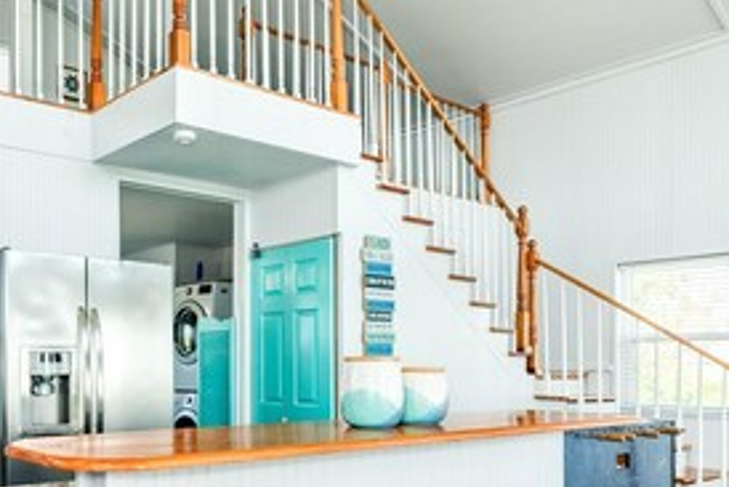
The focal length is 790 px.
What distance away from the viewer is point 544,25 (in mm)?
6299

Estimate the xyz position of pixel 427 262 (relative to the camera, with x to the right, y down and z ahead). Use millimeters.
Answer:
(377, 148, 5546)

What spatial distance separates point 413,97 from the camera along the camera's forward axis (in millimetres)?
6294

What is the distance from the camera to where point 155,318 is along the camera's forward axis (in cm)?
392

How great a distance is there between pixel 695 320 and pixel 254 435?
477 cm

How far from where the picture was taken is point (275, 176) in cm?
526

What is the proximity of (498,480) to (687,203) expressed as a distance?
4.22m

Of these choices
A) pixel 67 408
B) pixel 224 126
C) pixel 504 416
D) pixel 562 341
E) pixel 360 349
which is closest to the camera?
pixel 504 416

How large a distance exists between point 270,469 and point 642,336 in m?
4.89

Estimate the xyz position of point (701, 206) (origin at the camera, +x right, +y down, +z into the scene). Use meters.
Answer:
(2.17, -0.20, 6.01)

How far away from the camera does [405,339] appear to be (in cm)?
531

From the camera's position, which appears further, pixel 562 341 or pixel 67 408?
pixel 562 341

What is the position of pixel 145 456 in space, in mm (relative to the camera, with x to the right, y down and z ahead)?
(-411, 400, 1403)

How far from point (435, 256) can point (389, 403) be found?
349 centimetres

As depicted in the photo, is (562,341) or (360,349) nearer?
(360,349)

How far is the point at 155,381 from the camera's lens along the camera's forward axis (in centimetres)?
387

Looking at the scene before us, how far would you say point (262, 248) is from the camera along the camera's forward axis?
5466 mm

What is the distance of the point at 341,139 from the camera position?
4951 millimetres

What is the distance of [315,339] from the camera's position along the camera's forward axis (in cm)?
510

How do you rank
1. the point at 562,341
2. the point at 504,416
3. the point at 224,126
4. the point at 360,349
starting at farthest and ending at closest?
the point at 562,341 → the point at 360,349 → the point at 224,126 → the point at 504,416

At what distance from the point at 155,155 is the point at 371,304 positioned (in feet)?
5.30

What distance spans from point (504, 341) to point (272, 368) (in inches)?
66.9
